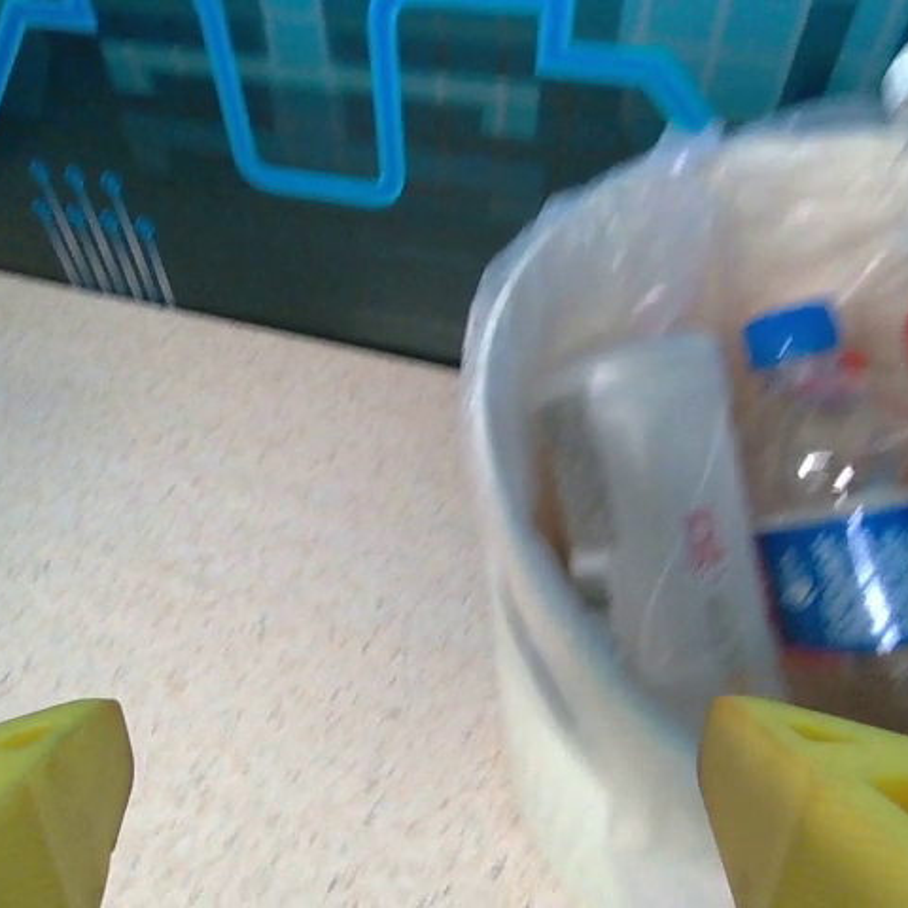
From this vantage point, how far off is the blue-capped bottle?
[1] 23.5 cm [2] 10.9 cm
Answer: [1]
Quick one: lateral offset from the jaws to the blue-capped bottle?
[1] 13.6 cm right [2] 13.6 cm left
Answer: [1]
